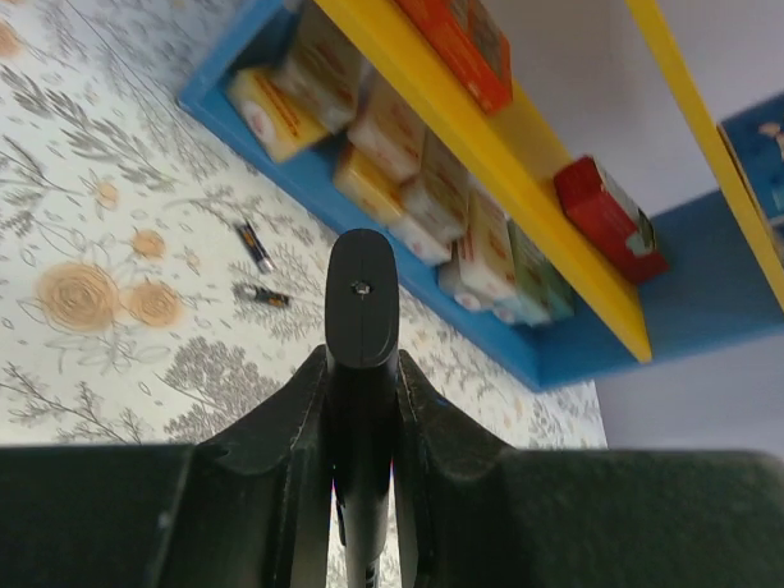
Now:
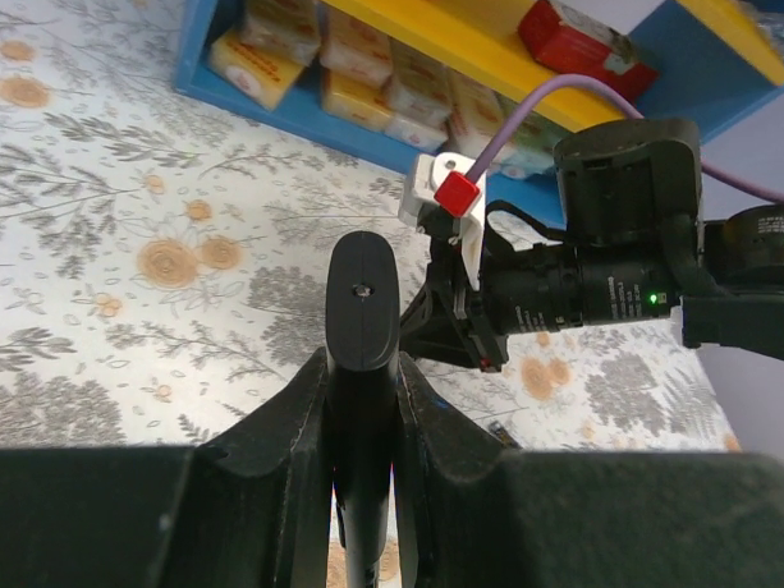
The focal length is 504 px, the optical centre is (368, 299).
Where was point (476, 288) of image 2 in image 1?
hidden
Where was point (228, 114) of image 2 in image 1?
[227, 150]
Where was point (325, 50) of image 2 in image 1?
[357, 124]
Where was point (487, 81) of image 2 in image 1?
[517, 217]
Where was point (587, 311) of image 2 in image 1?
moved
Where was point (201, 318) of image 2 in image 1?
[93, 382]
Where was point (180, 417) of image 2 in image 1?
hidden
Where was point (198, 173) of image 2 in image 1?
[166, 201]
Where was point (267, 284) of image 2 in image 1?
[199, 360]
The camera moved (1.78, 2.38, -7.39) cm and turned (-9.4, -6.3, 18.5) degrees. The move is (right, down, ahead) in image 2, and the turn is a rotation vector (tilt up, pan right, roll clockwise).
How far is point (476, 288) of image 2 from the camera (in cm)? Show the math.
Same point in image 1: hidden, so can't triangulate
Depth ~ 31.1 cm
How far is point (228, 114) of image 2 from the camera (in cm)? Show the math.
Same point in image 1: (227, 150)
Lens distortion: small
Without the rotation = (227, 150) rotated by (9.4, 6.3, -18.5) degrees = (224, 109)
Shift in y = 109 - 114 = -5 px, too small to triangulate
Depth ~ 44.7 cm
